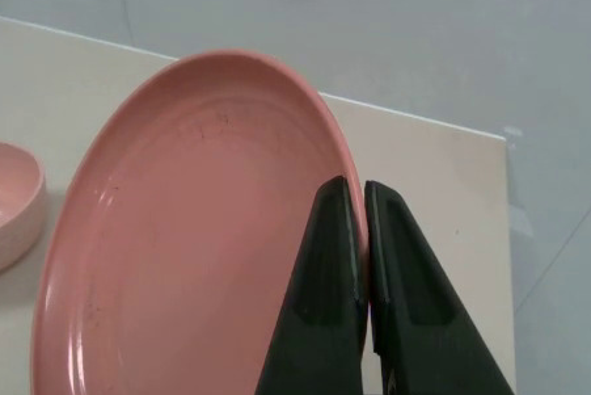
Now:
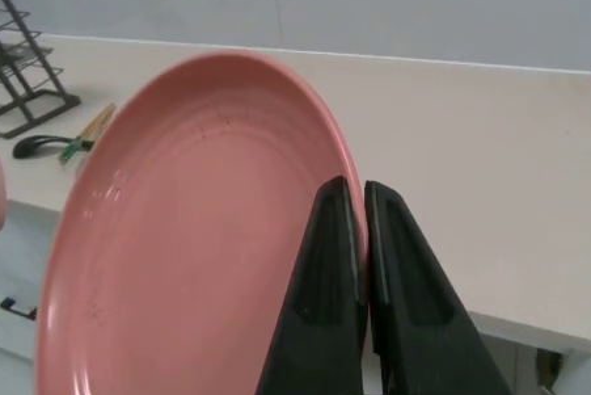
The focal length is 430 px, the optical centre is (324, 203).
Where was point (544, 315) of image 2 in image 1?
out of view
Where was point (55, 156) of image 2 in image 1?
out of view
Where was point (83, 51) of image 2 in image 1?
out of view
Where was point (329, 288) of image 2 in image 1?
on the gripper
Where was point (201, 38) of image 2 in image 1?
[14, 13]
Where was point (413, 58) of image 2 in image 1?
hidden
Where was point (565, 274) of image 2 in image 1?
out of view
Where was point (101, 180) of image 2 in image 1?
moved
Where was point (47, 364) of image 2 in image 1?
moved
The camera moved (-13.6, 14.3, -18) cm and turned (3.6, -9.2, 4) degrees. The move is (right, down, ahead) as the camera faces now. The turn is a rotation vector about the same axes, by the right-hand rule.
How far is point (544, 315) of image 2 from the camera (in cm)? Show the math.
In image 1: out of view, so can't triangulate
Depth ≈ 39.4 cm
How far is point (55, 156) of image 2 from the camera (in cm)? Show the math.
In image 1: out of view, so can't triangulate
Depth ≈ 64.0 cm
